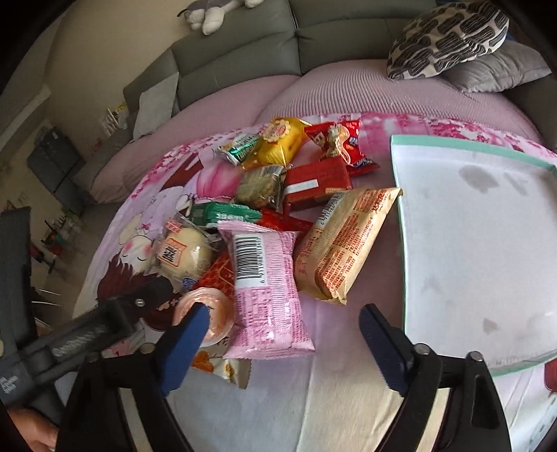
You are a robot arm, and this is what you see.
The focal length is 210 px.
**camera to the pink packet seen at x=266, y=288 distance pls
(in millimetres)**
133 mm

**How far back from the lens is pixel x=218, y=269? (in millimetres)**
185 mm

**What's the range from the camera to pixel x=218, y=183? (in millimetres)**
293 mm

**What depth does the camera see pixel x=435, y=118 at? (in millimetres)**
229 mm

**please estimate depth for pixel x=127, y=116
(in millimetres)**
1243 mm

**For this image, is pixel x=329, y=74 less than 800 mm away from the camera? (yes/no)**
yes

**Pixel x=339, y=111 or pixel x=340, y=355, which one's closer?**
pixel x=340, y=355

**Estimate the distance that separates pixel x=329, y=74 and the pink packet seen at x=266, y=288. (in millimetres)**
647 mm

